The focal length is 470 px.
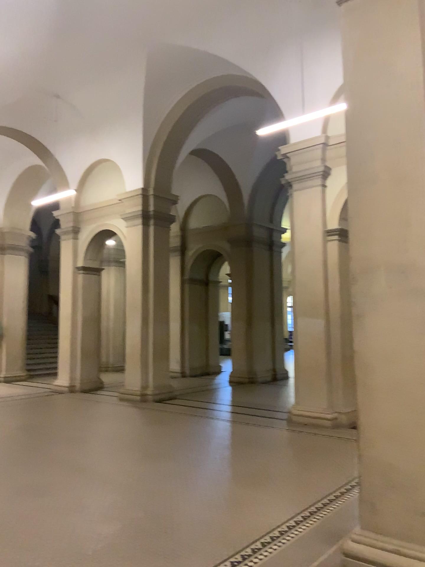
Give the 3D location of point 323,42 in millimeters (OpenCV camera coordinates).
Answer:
(819, -1725, 3457)

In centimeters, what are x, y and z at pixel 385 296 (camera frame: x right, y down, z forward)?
(113, 13, 308)

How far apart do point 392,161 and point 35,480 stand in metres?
4.44

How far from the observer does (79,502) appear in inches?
167

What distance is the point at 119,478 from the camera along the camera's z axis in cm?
481

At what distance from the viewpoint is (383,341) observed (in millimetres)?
3061

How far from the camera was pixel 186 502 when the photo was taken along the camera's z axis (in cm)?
423

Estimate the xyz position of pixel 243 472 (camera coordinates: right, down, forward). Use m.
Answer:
(0.34, 2.06, 4.99)

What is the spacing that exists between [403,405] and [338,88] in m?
2.21

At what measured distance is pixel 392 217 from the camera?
3080mm

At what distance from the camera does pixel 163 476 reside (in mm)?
4875

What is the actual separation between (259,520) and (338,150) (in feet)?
9.76

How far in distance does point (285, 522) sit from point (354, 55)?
3.60m

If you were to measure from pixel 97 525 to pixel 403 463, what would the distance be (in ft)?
7.98

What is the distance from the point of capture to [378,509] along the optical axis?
3.01 m

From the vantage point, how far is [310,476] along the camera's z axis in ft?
15.9

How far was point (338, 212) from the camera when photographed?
3334mm
